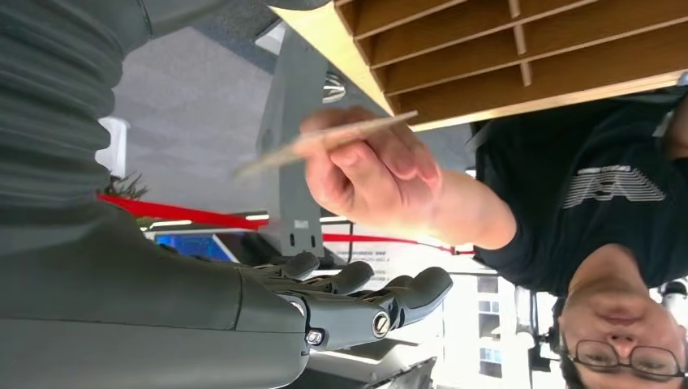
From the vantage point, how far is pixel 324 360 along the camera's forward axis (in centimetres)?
545.2

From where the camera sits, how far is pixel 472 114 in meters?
0.259

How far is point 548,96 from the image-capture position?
9.07 inches

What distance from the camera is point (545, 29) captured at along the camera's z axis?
21.0 cm

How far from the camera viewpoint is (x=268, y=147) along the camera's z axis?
1.489 metres

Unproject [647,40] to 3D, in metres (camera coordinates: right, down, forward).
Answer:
(0.178, -0.093, 0.203)

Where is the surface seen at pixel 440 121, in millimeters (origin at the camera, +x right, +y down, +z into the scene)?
(77, -61, 276)

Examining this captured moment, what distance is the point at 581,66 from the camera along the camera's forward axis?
0.220 meters

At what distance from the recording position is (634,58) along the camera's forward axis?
8.10 inches

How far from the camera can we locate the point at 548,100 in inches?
9.28

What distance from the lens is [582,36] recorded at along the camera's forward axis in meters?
0.200
